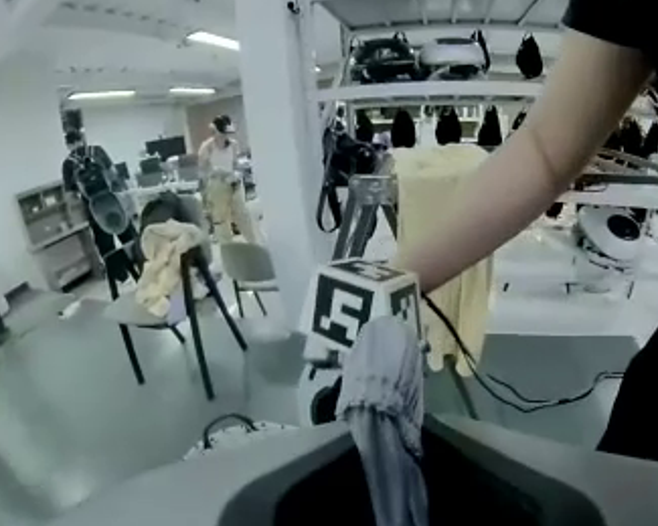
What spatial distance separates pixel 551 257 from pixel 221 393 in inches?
69.51

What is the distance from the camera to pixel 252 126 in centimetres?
126.2

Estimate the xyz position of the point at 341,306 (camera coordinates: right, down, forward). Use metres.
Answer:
(0.009, 0.033, 0.231)

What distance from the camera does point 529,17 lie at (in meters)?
1.105

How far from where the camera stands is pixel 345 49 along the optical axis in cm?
158.7

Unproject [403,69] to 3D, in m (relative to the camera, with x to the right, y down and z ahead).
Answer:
(0.287, -0.824, 1.142)

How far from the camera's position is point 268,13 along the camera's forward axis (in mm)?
1037

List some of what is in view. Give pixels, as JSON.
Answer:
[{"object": "garment", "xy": [393, 429]}]

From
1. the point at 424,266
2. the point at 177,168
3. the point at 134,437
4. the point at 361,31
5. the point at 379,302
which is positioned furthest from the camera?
the point at 177,168

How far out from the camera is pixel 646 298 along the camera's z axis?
1464 mm

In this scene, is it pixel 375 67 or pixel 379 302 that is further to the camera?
pixel 375 67

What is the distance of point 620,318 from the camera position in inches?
53.95

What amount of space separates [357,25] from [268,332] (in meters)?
1.811

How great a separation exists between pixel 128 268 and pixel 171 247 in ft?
1.611

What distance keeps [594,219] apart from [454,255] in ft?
5.037

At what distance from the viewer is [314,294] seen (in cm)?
24.7

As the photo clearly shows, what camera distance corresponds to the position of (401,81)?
1.149 metres

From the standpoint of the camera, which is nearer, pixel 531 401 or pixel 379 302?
pixel 379 302
